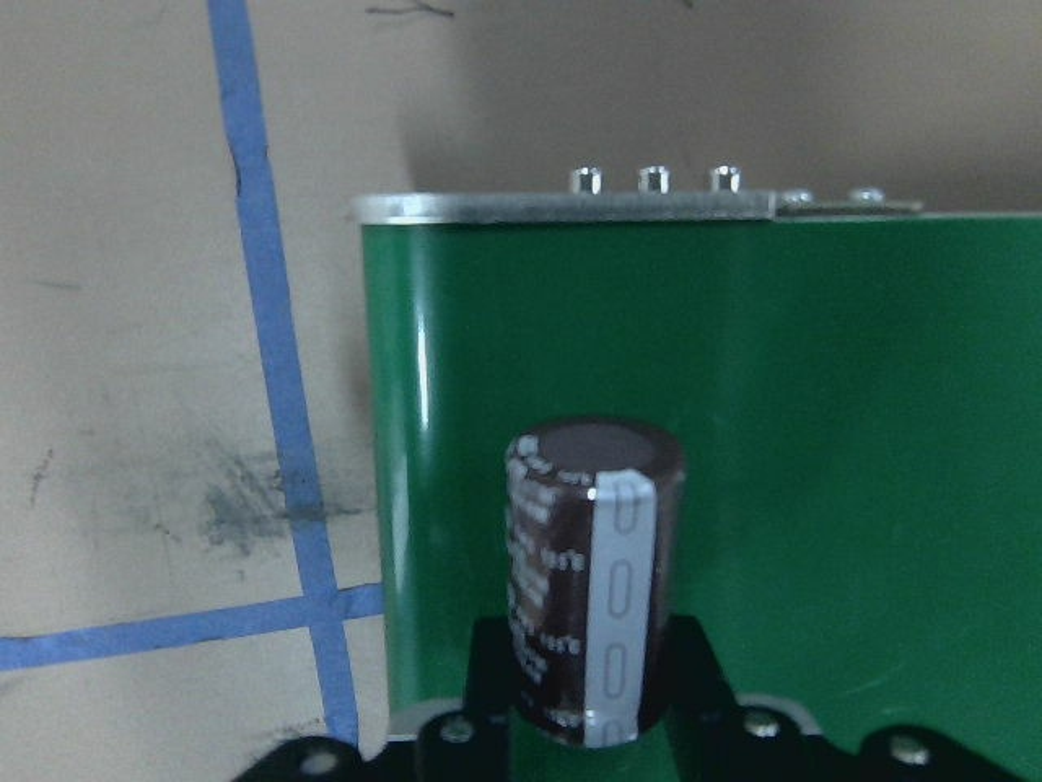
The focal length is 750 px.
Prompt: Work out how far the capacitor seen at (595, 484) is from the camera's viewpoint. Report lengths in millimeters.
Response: 121 millimeters

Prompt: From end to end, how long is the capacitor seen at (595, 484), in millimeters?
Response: 59 millimeters

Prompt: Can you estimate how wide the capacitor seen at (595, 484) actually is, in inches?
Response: 1 inch

